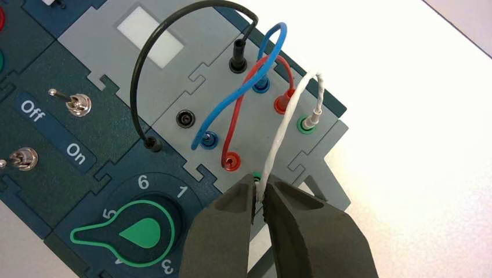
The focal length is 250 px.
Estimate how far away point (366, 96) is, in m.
0.279
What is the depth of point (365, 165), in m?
0.272
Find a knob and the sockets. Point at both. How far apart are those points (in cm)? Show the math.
Knob: at (130, 233), depth ≈ 15.3 cm
Sockets: at (186, 119), depth ≈ 18.0 cm
Offset in the image plane ≈ 7.9 cm
Depth offset = 18.0 - 15.3 = 2.7 cm
Total distance = sqrt(offset in the image plane^2 + depth offset^2) = sqrt(7.9^2 + 2.7^2) = 8.3 cm
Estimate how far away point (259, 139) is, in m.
0.182
